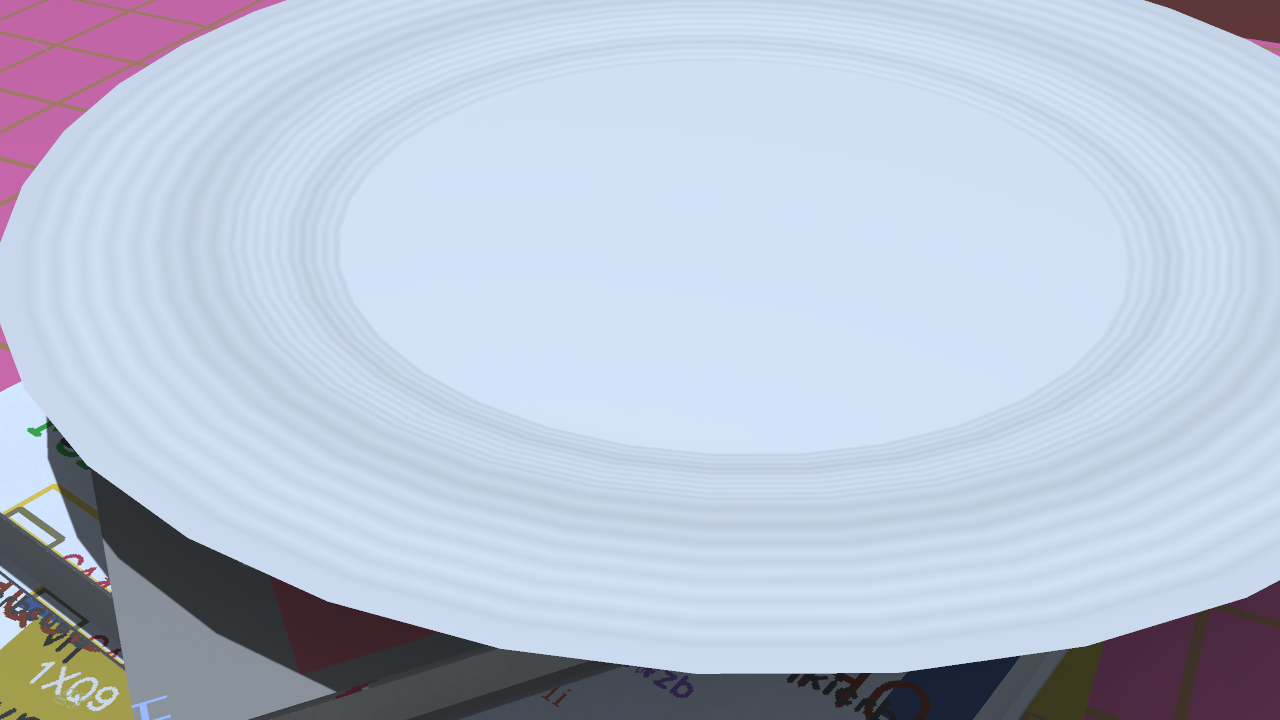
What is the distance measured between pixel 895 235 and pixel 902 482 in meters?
0.067

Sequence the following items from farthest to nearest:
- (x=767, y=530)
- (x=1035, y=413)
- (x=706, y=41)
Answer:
(x=706, y=41), (x=1035, y=413), (x=767, y=530)

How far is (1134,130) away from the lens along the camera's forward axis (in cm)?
24.1

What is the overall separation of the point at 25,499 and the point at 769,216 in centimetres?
11.8

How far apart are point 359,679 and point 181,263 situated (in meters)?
0.078

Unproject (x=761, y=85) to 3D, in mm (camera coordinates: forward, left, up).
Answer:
(268, -23, 53)

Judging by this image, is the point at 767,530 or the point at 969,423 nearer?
the point at 767,530

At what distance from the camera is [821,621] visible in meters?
0.138

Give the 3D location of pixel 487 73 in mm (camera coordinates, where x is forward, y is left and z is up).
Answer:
(268, 29, 55)

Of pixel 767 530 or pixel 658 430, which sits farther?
pixel 658 430

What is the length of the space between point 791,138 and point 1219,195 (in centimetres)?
7.2

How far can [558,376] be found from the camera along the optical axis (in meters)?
0.189

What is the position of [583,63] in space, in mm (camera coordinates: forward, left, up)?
(275, 11, 58)

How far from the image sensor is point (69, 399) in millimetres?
168

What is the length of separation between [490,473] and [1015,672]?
0.070 metres

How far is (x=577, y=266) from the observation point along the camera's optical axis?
8.39 inches

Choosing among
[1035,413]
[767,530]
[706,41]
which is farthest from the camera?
[706,41]

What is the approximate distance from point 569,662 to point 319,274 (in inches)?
3.03

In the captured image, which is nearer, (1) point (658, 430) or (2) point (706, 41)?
(1) point (658, 430)

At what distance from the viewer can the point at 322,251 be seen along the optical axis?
0.705ft

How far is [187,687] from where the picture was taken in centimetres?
15.0

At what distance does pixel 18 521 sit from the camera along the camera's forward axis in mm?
187

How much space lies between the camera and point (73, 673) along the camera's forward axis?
7.32 inches
